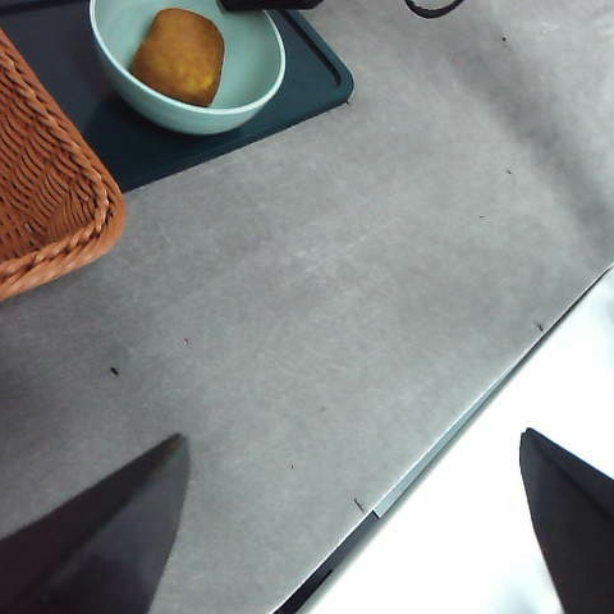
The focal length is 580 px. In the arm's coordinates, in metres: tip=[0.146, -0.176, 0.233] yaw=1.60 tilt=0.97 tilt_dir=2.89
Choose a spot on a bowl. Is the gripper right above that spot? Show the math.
Bowl: pixel (255, 67)
Spot straight below the gripper: (202, 581)
Offset right in the picture ≈ -0.014 m (measured in the arm's xy plane; from this camera angle, the point appears right of the landing spot)
Offset up in the picture ≈ 0.327 m
Picture right, in the arm's axes = (cos(yaw), sin(yaw)) = (cos(1.60), sin(1.60)) = (-0.029, 1.000)
Picture up, in the arm's axes = (-sin(yaw), cos(yaw)) = (-1.000, -0.029)
Move = offset right · picture right + offset up · picture up = -0.014 · (-0.029, 1.000) + 0.327 · (-1.000, -0.029) = (-0.327, -0.023) m
Target = tip + move = (0.146, -0.176) + (-0.327, -0.023) = (-0.181, -0.199) m
Distance to move = √((-0.327)² + (-0.023)²) = 0.328 m
Lined up (within 0.02 m)? 0.328 ≥ 0.02, so no
